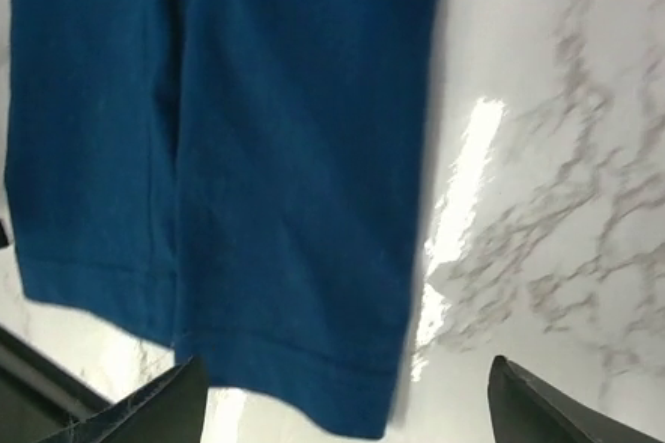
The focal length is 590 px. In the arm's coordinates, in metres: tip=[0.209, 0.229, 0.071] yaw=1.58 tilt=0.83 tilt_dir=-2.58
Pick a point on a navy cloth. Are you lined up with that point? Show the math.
Navy cloth: at (217, 109)
Where the gripper would land, going straight down: (435, 324)
Error right in the image ≈ -0.080 m
Error up in the image ≈ 0.075 m
Image right, in the arm's axes = (cos(yaw), sin(yaw)) = (cos(1.58), sin(1.58)) = (-0.009, 1.000)
Image up, in the arm's axes = (-sin(yaw), cos(yaw)) = (-1.000, -0.009)
Move = error right × image right + error up × image up = -0.080 × (-0.009, 1.000) + 0.075 × (-1.000, -0.009) = (-0.074, -0.081) m
New position = tip + move = (0.209, 0.229) + (-0.074, -0.081) = (0.135, 0.148) m
Distance to move = √((-0.074)² + (-0.081)²) = 0.110 m
Lined up (within 0.02 m)? 0.110 ≥ 0.02, so no
